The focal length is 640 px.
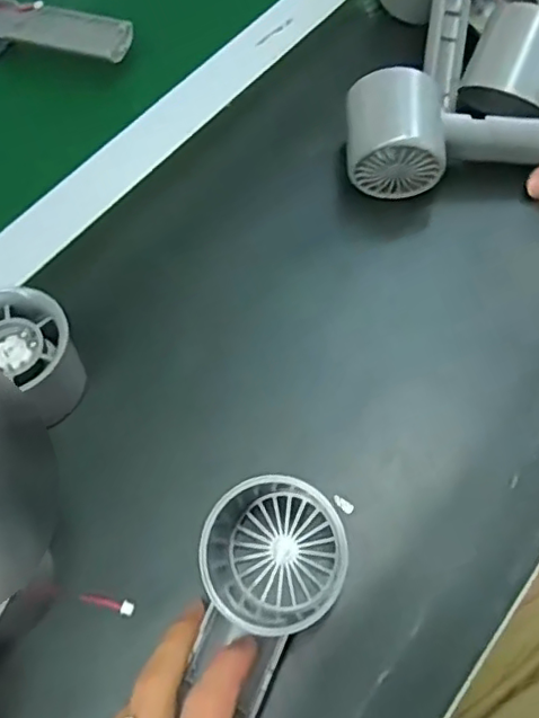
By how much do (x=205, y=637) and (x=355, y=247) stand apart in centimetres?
22.5

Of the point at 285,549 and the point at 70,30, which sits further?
the point at 70,30

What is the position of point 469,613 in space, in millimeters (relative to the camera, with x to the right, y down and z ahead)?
(89, 111, 293)

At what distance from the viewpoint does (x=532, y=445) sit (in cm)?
31.6

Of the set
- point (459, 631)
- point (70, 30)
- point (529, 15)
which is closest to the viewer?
point (459, 631)

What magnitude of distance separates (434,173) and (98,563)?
273 millimetres

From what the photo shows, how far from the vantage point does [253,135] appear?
15.31 inches

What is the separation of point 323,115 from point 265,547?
0.838ft

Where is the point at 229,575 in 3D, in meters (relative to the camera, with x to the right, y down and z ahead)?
(-0.018, 0.096, 0.300)

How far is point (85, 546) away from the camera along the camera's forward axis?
1.108 feet

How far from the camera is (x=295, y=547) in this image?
12.02 inches

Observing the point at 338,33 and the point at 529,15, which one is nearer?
the point at 529,15

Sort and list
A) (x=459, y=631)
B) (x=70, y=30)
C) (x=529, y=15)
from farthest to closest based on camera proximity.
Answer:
1. (x=70, y=30)
2. (x=529, y=15)
3. (x=459, y=631)

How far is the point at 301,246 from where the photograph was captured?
1.276ft

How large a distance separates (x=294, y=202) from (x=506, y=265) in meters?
0.131

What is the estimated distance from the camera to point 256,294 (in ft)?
1.279

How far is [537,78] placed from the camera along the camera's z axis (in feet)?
1.126

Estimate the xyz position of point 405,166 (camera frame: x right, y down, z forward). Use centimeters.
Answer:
(7.6, -10.8, 34.5)

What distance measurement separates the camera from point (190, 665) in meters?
0.265

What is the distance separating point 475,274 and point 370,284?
0.061m

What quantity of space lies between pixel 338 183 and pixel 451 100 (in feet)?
0.294

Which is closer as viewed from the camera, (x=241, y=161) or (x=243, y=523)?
(x=243, y=523)

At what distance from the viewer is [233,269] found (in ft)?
1.276
